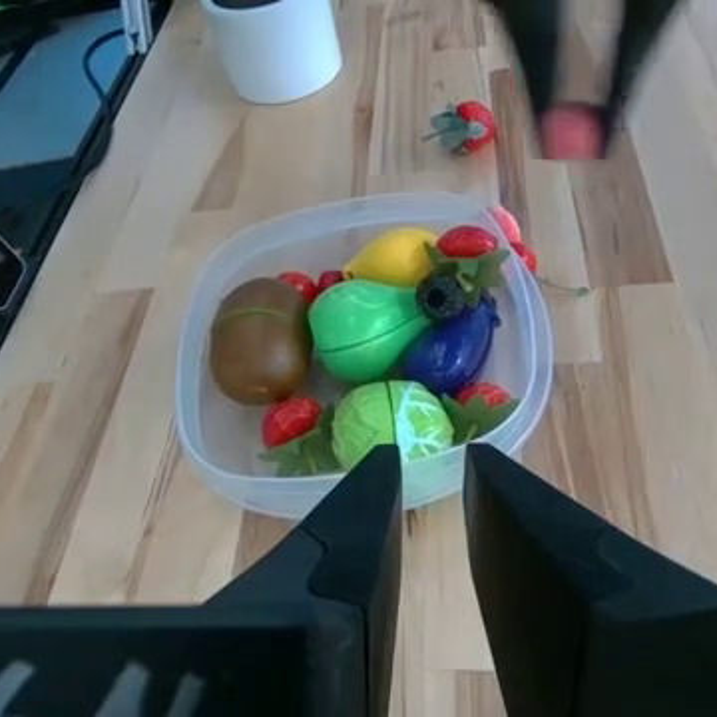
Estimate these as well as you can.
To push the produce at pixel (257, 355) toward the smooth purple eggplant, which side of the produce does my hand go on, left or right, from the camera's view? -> Left.
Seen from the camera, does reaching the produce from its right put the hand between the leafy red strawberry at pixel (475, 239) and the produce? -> Yes.
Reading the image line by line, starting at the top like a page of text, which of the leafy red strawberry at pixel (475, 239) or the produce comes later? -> The produce.
